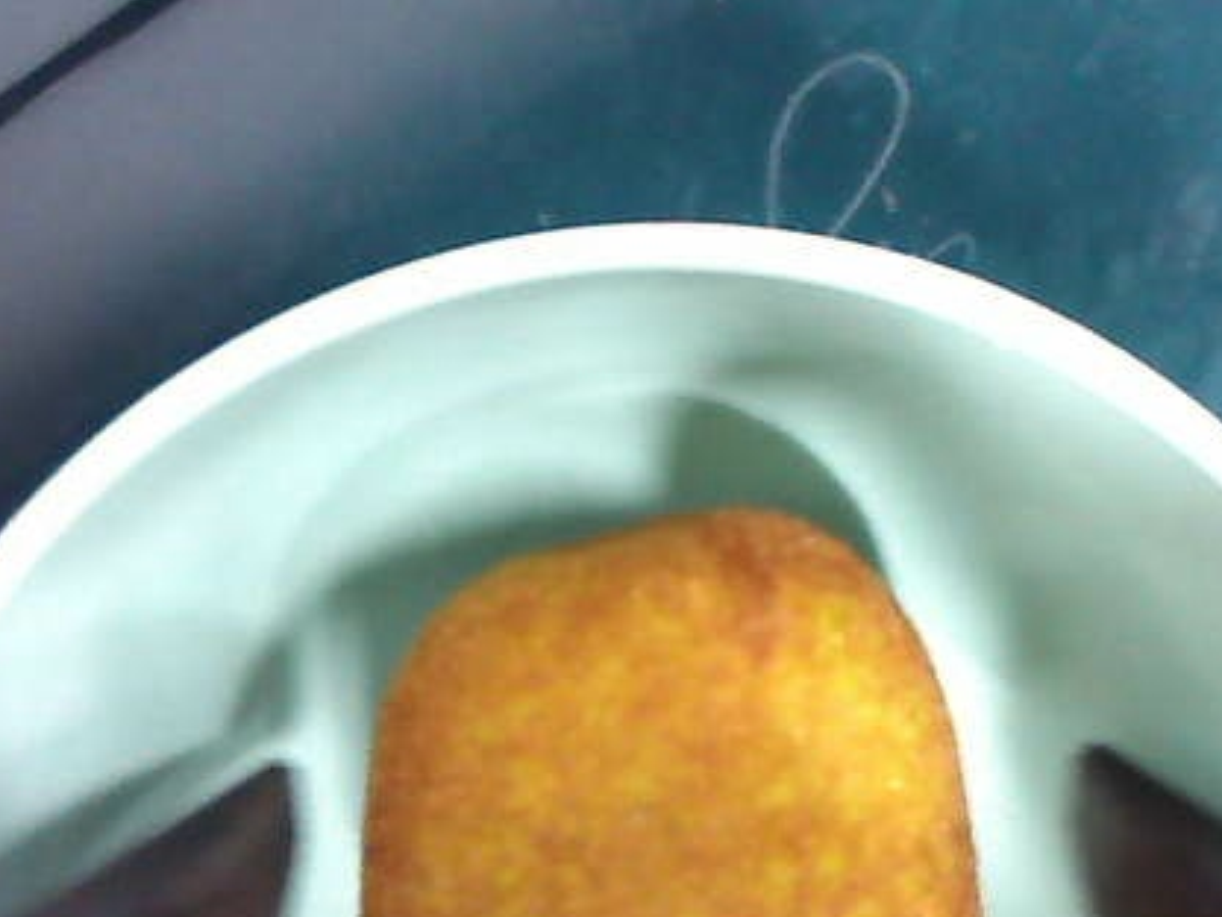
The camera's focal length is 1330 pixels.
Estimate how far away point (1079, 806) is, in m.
0.122
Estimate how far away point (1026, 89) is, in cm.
14.7
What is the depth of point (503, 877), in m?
0.107
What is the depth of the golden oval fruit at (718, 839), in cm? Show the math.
Actual size ≈ 5.1 cm
Edge pixels: (365, 839), (970, 839)
Size in the image = 970 - 365 = 605 px
Depth = focal length * actual size / size in the image = 1330 * 5.1 / 605 = 11.2 cm
